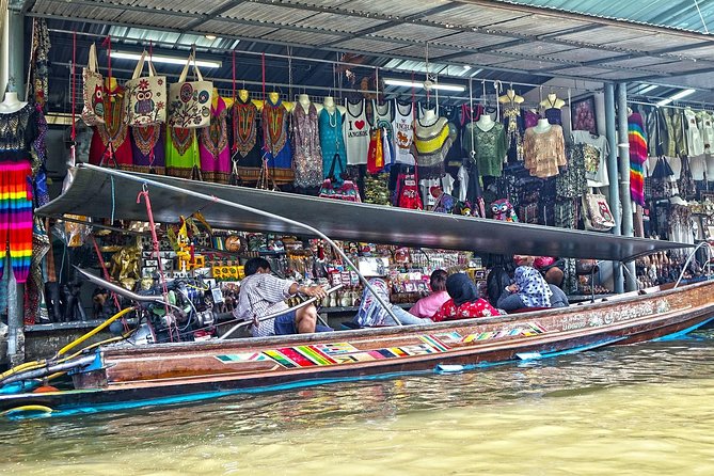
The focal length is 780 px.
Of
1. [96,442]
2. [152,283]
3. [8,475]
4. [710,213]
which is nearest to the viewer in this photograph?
[8,475]

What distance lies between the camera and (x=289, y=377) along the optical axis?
21.0 ft

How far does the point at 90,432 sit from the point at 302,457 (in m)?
1.66

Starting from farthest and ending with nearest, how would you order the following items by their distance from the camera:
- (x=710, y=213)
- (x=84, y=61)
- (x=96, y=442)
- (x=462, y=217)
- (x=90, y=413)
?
(x=710, y=213) > (x=84, y=61) > (x=462, y=217) > (x=90, y=413) > (x=96, y=442)

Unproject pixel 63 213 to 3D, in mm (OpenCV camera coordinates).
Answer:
(-2447, -200, 6492)

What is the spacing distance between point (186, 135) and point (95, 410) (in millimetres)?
4340

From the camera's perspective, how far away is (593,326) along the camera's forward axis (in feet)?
27.0

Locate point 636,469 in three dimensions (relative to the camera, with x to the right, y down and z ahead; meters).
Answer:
(1.30, 1.07, 3.62)

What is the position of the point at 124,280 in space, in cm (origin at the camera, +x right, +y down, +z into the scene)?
(-262, 47, 877)

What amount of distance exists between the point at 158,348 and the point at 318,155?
463 cm

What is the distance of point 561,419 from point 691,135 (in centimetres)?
921

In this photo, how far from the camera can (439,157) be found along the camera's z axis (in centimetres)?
1057

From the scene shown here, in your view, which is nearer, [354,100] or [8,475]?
[8,475]

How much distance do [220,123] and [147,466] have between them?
5.99m

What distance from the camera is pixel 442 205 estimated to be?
1116 centimetres

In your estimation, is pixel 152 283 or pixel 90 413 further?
pixel 152 283

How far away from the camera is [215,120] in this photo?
30.7 ft

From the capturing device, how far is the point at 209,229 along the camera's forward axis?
6.94m

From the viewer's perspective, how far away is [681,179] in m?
13.2

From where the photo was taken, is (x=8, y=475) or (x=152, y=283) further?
(x=152, y=283)

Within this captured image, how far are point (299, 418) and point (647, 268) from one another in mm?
8844

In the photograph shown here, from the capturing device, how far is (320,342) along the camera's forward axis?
648cm

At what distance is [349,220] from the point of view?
7246 millimetres
